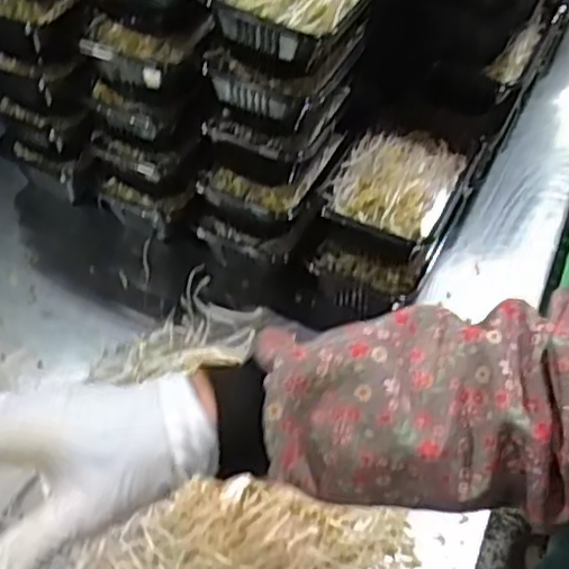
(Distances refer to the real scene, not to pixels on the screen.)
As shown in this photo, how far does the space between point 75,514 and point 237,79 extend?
1.376 ft

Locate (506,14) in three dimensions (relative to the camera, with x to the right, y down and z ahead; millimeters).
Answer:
(208, -253, 723)

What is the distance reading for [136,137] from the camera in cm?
75.2

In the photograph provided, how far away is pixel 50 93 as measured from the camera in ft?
2.429

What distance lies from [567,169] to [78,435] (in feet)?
2.577

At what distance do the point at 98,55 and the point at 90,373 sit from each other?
11.59 inches

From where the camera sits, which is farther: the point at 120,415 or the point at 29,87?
the point at 29,87

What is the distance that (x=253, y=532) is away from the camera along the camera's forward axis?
607 mm

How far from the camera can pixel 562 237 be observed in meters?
0.910

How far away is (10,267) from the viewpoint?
0.811 m

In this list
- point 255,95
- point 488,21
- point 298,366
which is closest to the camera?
point 298,366

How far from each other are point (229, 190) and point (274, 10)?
203mm

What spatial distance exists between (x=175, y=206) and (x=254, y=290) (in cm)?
12.3

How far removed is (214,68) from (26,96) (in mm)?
244

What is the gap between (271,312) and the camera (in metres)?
0.789

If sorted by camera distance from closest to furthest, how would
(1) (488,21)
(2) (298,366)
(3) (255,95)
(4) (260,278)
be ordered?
(2) (298,366)
(3) (255,95)
(1) (488,21)
(4) (260,278)

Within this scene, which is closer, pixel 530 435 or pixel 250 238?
pixel 530 435

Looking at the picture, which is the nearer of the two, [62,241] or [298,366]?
[298,366]

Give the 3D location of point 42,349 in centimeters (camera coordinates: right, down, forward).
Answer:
(-23.7, 6.3, 75.1)

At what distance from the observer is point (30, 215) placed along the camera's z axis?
2.832 ft

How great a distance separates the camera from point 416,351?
402 millimetres

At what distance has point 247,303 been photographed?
2.696ft

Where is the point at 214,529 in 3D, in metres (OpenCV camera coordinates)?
(-0.056, 0.194, 0.620)
